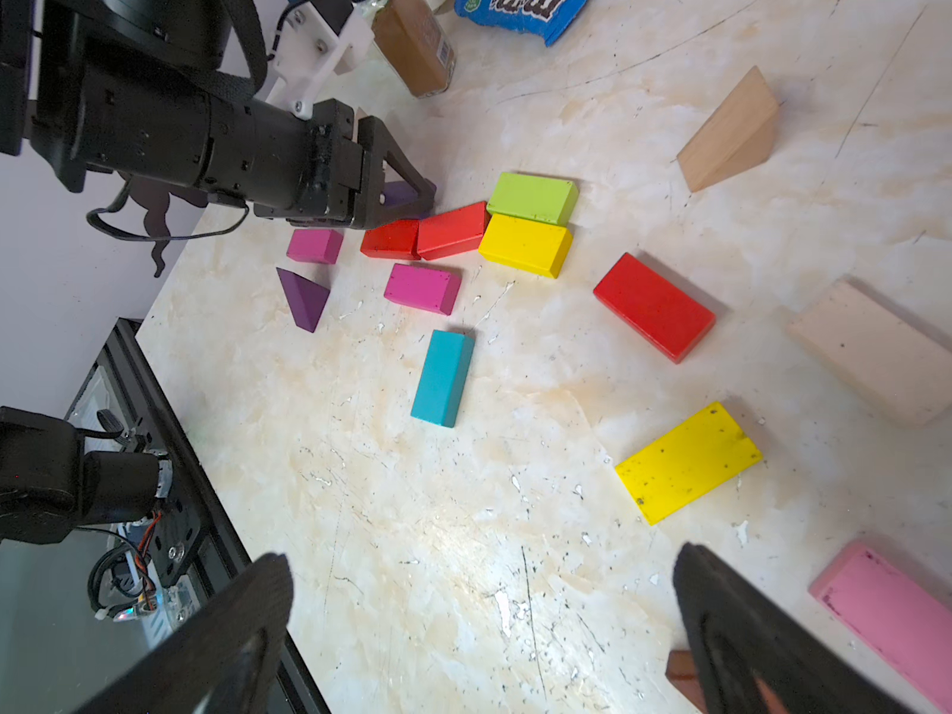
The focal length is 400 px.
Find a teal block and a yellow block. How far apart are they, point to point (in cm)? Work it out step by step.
Teal block: pixel (449, 348), depth ≈ 28.4 cm
Yellow block: pixel (707, 450), depth ≈ 19.6 cm
Gap in the image plane ≈ 14.1 cm
Depth gap = 28.4 − 19.6 = 8.8 cm
Total distance = √(gap in the image plane² + depth gap²) = √(14.1² + 8.8²) = 16.6 cm
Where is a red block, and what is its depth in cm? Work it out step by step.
Location: (639, 296)
Edges: (610, 271), (698, 341)
Size in the image = √((698 − 610)² + (341 − 271)²) = 112 px
Actual size ≈ 6.2 cm
Depth = focal length × actual size ÷ size in the image = 400 × 6.2 ÷ 112 = 22.1 cm
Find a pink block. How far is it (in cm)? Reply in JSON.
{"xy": [425, 288], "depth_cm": 30.8}
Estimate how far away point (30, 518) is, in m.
0.310
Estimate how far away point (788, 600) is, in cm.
18.0
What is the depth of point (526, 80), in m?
0.337
